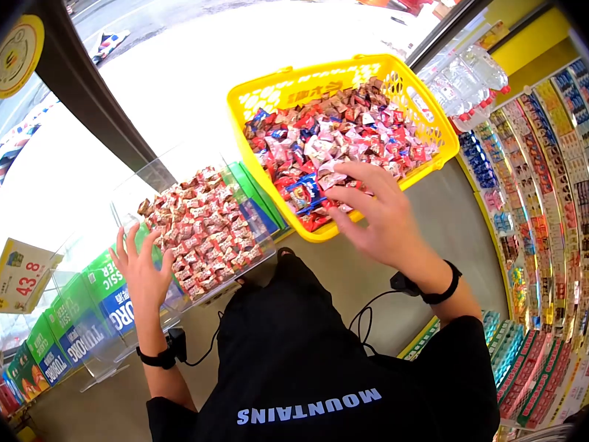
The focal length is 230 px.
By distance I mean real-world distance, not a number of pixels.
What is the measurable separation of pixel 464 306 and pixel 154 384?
55.7 centimetres

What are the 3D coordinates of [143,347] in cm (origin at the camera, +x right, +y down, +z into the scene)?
(-26.3, 21.7, 28.1)

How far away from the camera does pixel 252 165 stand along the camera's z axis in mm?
332

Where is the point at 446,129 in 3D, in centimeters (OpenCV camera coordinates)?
(37.2, -22.8, 42.7)

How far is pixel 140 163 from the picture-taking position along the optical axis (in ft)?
1.357

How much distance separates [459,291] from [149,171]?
0.719 meters

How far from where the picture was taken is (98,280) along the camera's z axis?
430mm

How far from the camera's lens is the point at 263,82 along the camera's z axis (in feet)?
1.151

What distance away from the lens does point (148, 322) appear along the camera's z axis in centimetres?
28.7

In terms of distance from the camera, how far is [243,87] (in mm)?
334

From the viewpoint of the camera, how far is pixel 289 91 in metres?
0.415

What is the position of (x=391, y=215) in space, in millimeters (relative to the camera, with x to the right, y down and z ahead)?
(103, -6, 227)

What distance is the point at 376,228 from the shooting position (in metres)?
0.236

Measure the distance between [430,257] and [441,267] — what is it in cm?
3.5

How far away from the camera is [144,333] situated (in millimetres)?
282
